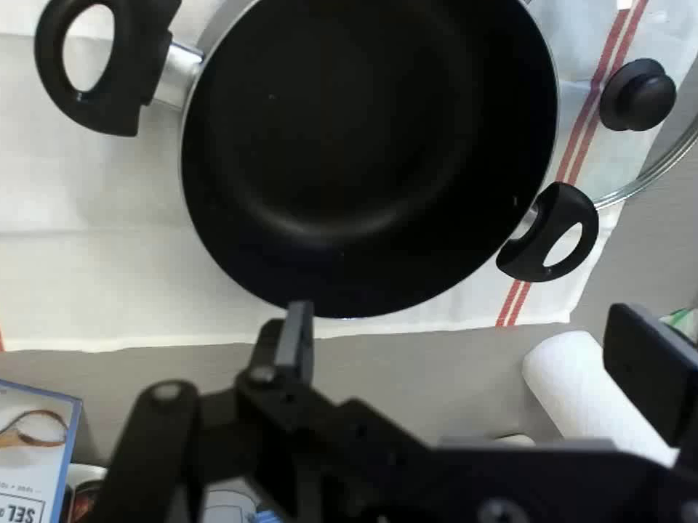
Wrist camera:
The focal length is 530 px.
### The knob near (640, 98) — depth in inches?
About 16.6 in.

### Pick the nearer of the point at (526, 256) and the point at (651, 154).
The point at (526, 256).

### I'd like the distance from the camera to the point at (1, 217). Use inches.
About 15.9 in.

### is the point at (32, 279) nearer to camera compared to the point at (594, 400)
Yes.

